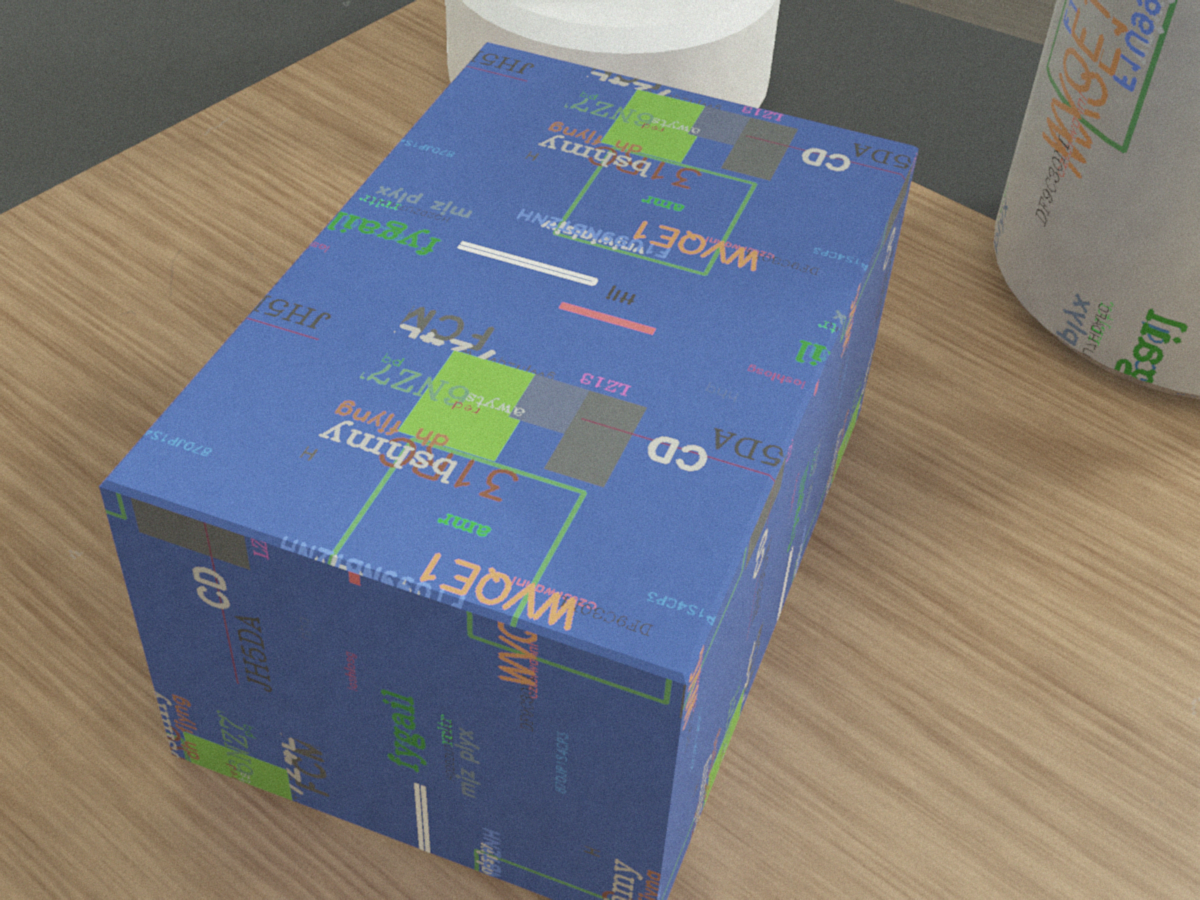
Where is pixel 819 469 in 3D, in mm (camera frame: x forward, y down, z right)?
(257, 3, 36)

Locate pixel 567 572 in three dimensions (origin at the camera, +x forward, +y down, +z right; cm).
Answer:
(18.9, 1.5, -0.4)

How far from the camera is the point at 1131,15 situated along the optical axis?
267 millimetres

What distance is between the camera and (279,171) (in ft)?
1.152

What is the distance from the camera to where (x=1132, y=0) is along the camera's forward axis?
0.873 feet

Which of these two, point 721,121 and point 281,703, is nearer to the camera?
point 281,703

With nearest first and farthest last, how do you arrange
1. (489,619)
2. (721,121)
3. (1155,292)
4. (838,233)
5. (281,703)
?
(489,619), (281,703), (838,233), (721,121), (1155,292)

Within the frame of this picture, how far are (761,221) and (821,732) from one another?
0.082m

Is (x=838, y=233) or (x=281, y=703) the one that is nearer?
(x=281, y=703)

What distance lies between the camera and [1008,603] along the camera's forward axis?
27.0 cm

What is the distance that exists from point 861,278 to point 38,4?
267 mm

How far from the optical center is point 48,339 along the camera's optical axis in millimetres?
308

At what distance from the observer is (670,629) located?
0.183 meters

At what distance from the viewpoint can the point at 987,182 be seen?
0.363 meters

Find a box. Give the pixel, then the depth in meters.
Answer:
(517, 471), 0.201 meters

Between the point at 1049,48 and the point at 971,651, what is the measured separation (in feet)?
0.393

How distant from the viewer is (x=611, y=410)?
8.26 inches

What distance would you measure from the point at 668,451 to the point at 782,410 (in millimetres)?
18
